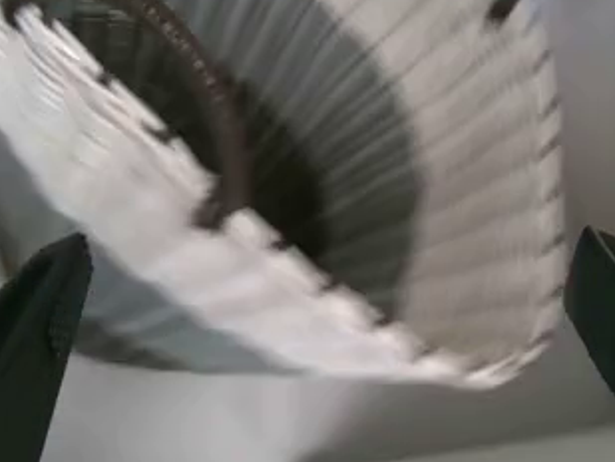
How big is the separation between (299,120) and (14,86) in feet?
1.265

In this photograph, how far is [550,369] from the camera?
1006mm

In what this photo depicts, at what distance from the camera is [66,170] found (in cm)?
37.1

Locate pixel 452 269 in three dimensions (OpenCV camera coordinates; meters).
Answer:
(0.111, 0.031, 0.502)

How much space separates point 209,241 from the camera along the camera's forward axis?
13.48 inches

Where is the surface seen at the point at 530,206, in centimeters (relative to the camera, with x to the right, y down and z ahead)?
(15.1, -1.6, 44.8)

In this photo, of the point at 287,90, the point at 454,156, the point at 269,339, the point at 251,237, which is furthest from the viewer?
the point at 287,90

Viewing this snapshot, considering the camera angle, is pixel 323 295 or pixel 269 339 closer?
pixel 323 295

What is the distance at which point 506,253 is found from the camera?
0.457 meters

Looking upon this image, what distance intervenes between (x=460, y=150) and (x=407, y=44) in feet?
0.347

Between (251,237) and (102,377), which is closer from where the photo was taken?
(251,237)

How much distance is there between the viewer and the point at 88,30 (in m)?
0.657

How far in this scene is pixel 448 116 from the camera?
1.786ft

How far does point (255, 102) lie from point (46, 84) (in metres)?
0.403

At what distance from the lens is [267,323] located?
0.395m

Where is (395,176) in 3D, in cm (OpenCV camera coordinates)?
(8.0, -4.9, 60.5)

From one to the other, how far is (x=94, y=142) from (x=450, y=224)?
0.976ft

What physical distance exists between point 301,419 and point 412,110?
407 mm

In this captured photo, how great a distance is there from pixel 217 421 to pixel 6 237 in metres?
0.329

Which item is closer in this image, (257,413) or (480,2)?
(480,2)

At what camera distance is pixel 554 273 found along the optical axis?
0.419m

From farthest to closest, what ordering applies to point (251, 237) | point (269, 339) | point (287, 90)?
1. point (287, 90)
2. point (269, 339)
3. point (251, 237)

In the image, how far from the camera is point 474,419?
909 mm
